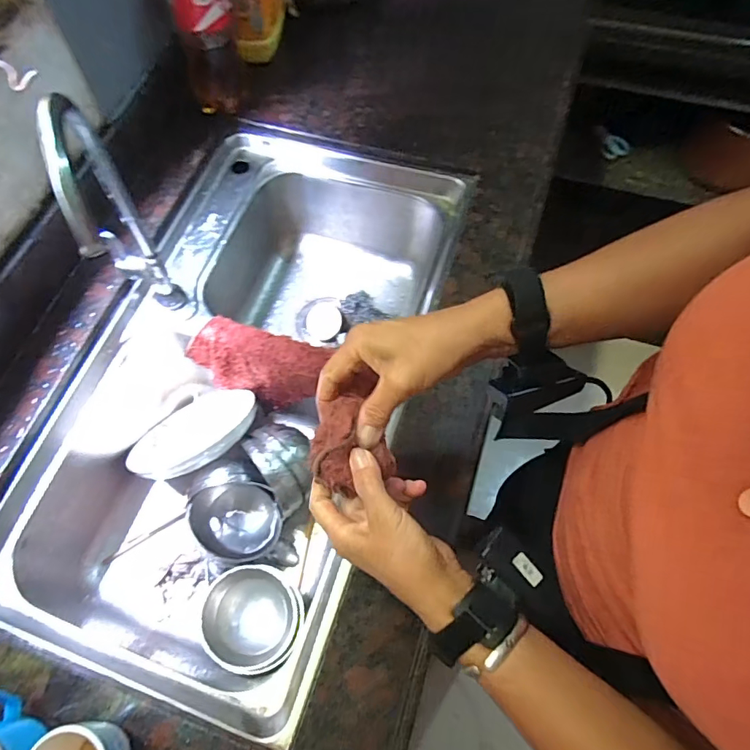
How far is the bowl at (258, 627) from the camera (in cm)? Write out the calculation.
Endpoints: (253, 564), (253, 676)
Physical size ≈ 14.7 cm
Size in pixels = 676 - 564 = 112 px
Focal length ≈ 470 px
Depth = focal length · physical size / size in pixels = 470 · 14.7 / 112 = 61.7 cm
